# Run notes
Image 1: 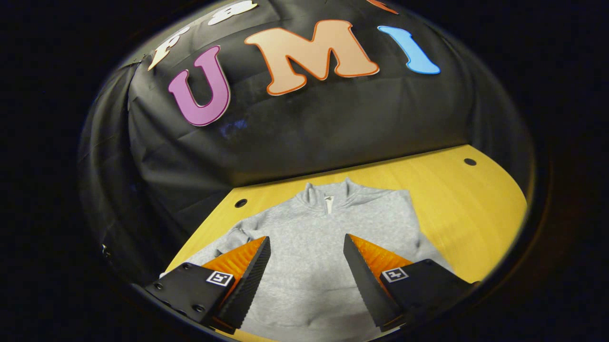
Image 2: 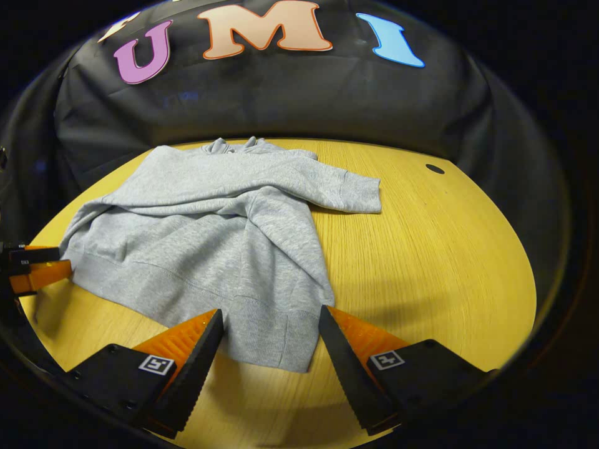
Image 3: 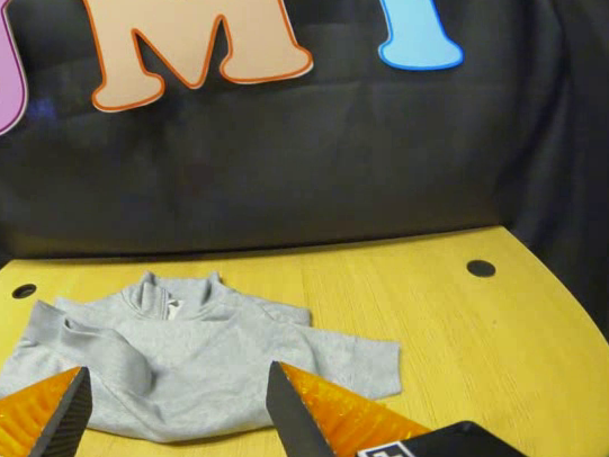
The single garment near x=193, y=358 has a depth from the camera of 397 mm.
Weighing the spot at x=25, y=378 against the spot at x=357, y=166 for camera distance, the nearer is the spot at x=25, y=378.
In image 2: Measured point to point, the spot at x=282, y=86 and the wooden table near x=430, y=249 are 564 mm apart.
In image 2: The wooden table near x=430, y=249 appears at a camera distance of 205 mm.
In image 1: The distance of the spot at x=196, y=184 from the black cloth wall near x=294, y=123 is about 501 mm.
